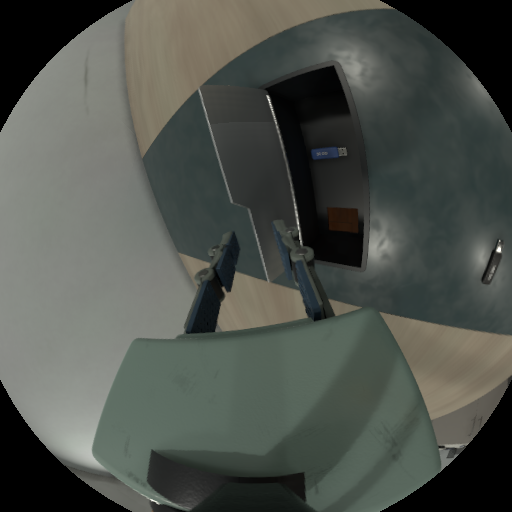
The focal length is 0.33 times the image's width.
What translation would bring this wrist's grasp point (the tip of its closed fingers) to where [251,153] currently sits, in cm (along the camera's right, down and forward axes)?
(-0.4, -9.5, -1.4)

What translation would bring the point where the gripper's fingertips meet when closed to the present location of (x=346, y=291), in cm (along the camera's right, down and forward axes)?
(13.8, 6.6, 6.2)

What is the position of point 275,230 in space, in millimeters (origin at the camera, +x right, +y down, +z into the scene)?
(18, -23, 156)

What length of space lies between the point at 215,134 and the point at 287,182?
10.7cm

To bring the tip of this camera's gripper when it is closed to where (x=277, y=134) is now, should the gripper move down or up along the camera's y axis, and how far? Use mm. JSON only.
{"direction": "up", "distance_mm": 135}

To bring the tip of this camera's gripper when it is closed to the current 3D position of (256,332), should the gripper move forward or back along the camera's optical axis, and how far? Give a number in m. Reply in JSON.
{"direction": "back", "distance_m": 0.117}

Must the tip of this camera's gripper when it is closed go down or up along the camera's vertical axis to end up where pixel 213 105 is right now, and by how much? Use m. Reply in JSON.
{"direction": "up", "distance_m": 0.131}

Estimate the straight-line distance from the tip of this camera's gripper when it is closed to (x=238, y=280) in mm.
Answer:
272

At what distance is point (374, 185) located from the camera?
13.8 cm

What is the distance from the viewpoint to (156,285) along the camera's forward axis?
0.596 metres

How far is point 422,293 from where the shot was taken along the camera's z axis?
14.4cm

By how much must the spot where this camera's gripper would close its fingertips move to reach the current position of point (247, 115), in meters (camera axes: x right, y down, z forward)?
(-0.008, -0.137, -0.031)

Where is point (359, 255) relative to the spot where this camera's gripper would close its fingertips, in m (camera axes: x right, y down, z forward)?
(0.152, 0.011, 0.048)

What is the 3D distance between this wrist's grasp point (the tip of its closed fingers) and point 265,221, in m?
0.036

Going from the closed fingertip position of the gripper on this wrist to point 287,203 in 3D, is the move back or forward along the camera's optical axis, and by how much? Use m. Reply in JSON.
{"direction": "forward", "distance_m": 0.036}

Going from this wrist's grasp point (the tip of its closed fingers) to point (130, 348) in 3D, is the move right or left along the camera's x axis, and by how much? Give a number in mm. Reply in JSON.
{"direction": "left", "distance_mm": 49}

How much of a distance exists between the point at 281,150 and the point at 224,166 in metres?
0.084

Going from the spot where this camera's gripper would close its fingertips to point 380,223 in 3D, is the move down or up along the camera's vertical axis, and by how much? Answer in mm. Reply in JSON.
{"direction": "up", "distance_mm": 24}

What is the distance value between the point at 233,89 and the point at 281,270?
0.759ft

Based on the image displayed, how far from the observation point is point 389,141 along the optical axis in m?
0.102
